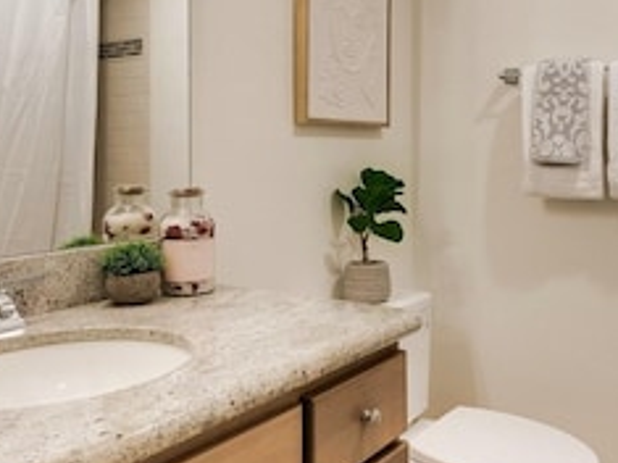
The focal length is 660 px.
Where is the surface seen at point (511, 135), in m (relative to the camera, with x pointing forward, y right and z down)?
(2.02, 0.66, -0.31)

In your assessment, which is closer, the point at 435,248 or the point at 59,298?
the point at 59,298

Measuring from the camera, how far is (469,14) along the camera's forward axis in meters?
2.06

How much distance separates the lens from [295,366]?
0.89 meters

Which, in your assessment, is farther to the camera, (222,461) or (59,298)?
(59,298)

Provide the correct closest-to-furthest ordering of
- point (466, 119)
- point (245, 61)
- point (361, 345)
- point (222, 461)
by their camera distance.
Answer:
point (222, 461) < point (361, 345) < point (245, 61) < point (466, 119)

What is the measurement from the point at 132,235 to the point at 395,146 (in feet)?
3.38

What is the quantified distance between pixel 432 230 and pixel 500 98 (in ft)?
1.64

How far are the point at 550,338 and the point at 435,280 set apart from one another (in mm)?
432

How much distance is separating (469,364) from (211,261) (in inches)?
44.3

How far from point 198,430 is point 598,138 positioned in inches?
56.5

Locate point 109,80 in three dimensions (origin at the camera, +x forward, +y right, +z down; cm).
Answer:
(138, -38, -31)

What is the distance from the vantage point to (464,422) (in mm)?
1757

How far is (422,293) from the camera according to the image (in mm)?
2131

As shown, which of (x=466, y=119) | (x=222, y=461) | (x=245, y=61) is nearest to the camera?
(x=222, y=461)

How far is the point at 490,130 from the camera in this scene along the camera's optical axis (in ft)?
6.77

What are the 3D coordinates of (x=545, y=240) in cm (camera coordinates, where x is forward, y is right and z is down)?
(196, 74, 3)

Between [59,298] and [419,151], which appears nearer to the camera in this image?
[59,298]

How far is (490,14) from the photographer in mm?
2013

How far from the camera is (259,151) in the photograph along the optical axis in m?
1.70

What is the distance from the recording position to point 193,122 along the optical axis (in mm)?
1533

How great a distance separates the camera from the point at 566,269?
1.93 meters

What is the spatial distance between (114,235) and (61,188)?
0.13 metres
